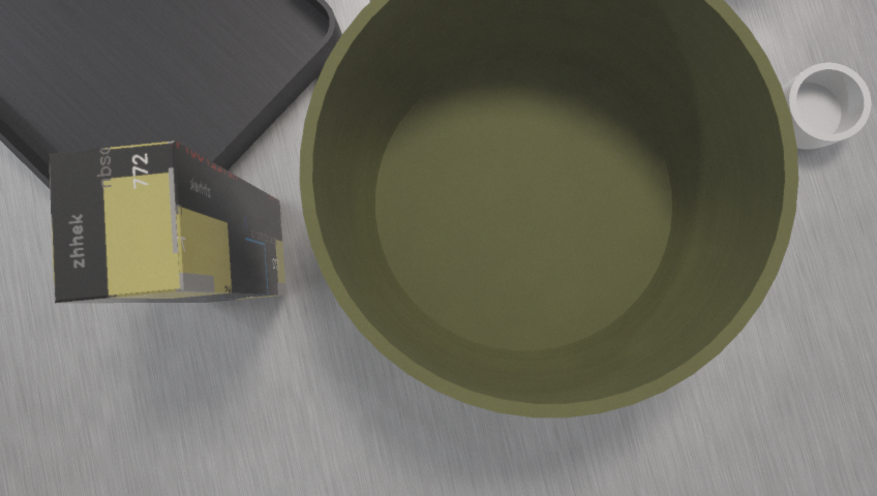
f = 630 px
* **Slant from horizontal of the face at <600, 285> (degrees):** 0 deg
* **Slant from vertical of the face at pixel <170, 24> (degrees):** 90 deg
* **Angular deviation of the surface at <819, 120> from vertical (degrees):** 90 deg
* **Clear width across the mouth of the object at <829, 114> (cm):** 3.0 cm
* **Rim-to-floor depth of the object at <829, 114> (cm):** 1.6 cm
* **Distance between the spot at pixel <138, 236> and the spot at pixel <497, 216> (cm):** 16.3 cm
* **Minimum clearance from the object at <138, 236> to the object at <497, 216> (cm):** 3.0 cm
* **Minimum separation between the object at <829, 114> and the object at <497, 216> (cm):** 4.5 cm
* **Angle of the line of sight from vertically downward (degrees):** 5 deg
